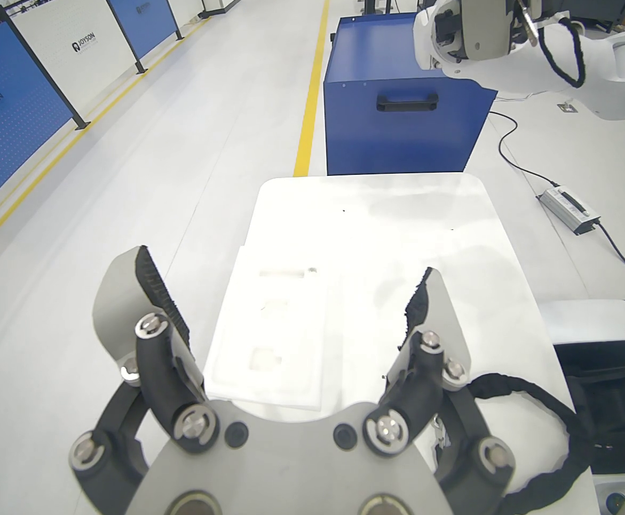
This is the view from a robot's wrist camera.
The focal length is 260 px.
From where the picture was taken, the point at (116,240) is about 147.9 cm away.
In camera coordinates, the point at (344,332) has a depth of 48.2 cm.
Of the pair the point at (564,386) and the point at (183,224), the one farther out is the point at (183,224).
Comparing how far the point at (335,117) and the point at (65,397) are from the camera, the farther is the point at (65,397).
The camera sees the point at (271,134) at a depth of 200.5 cm.
